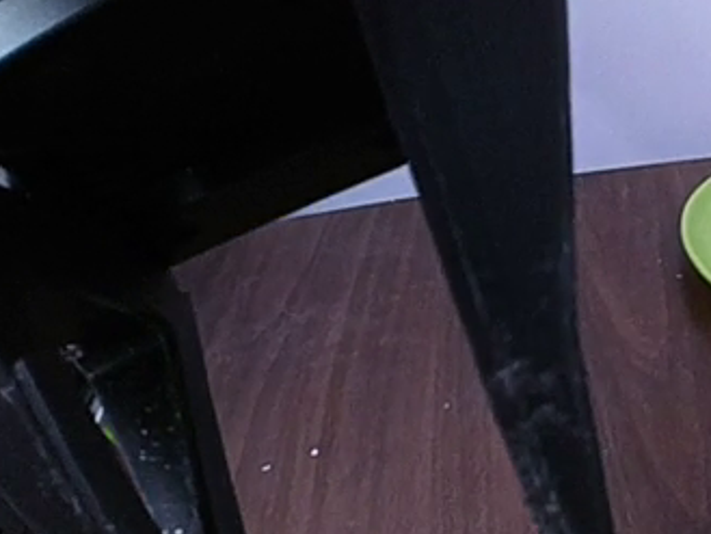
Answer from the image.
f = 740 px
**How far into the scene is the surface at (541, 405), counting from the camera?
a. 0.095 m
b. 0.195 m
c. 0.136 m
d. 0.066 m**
d. 0.066 m

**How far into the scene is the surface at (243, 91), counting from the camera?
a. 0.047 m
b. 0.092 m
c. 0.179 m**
b. 0.092 m

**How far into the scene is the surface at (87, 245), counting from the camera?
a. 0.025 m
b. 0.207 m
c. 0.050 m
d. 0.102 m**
d. 0.102 m

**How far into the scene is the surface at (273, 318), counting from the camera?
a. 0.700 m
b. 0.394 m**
b. 0.394 m

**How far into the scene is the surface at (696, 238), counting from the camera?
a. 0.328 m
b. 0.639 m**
a. 0.328 m

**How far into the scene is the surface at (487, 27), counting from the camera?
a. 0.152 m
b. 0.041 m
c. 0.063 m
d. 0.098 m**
c. 0.063 m

